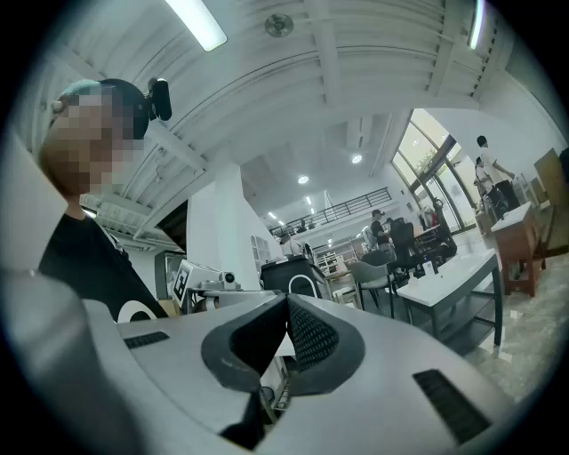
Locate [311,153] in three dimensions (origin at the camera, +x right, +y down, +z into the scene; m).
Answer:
(1.123, -3.509, 5.840)

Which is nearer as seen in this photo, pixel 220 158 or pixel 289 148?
pixel 220 158

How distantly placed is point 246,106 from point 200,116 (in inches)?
21.56

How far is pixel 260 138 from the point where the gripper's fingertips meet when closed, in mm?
1801

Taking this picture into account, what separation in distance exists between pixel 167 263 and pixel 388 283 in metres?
3.34

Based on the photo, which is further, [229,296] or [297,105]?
[297,105]

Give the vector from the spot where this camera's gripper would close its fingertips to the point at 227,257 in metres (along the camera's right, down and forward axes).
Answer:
(-0.528, 0.212, 1.003)

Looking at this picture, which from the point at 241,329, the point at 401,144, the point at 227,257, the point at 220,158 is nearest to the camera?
the point at 241,329

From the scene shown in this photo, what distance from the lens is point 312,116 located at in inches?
51.71

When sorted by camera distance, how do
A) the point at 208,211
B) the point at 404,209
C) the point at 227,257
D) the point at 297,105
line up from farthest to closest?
the point at 404,209
the point at 208,211
the point at 297,105
the point at 227,257

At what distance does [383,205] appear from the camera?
19.459ft

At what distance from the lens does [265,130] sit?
1428 mm

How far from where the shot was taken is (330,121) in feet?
4.46

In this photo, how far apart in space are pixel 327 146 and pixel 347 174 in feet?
7.29

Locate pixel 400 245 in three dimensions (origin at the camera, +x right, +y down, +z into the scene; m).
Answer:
(1.843, 0.303, 1.810)

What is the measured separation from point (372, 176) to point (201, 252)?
846.2cm

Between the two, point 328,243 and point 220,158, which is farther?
point 328,243

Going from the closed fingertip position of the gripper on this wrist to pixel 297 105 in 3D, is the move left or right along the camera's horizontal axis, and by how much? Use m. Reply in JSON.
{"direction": "right", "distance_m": 0.123}

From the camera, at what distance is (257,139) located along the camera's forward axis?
1.47m

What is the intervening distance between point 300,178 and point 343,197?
8.667 feet

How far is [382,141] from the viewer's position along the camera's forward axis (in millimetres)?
4466

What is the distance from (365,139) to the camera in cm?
477.8

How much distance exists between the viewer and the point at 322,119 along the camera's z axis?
1.33m

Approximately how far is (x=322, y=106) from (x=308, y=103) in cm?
16.5

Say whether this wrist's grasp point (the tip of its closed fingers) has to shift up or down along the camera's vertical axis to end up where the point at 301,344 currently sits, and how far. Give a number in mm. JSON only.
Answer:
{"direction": "down", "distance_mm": 31}

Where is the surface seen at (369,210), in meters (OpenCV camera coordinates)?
(4.058, -0.852, 6.067)

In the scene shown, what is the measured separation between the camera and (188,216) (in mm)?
1727
